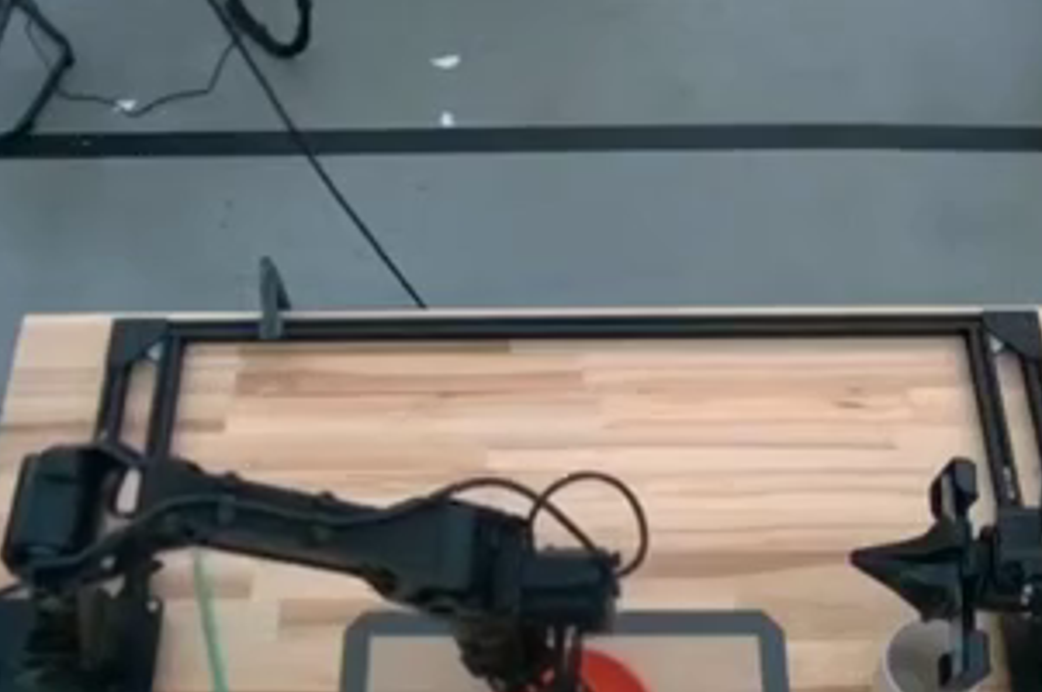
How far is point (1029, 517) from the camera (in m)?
0.801
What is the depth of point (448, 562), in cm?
73.8
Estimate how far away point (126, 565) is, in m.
0.695
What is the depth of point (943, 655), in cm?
86.2
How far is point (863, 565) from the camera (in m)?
0.861
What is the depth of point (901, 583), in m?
0.863
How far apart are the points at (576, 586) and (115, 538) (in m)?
0.304
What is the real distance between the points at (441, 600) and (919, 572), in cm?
37.2
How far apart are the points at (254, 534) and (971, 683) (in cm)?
52.6
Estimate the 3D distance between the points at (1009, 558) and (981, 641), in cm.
6.6
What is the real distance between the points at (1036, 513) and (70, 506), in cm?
66.2
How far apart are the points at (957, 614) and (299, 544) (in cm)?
49.5
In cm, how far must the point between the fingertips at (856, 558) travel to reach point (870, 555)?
1.1
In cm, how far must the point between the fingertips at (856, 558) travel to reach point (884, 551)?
2.2
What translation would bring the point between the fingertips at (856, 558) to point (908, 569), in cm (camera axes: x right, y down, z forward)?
3.7, 0.7, -1.3
